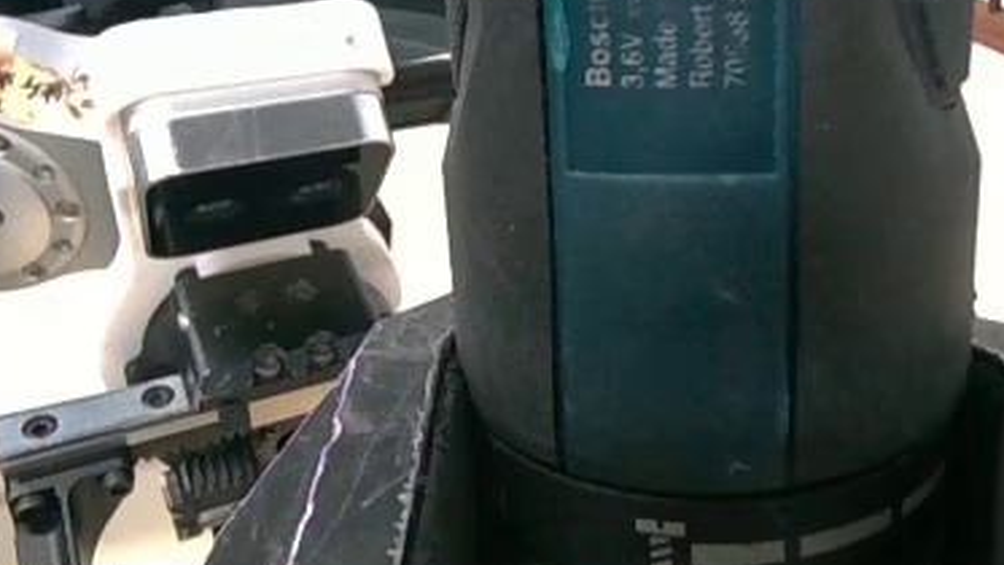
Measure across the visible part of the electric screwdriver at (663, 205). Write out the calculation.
True size ≈ 3.5 cm
Edges: (450, 205), (975, 205)
Size in the image = 975 − 450 = 525 px
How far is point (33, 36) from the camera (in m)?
0.266
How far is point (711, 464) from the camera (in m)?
0.067
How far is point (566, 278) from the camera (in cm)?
6.6
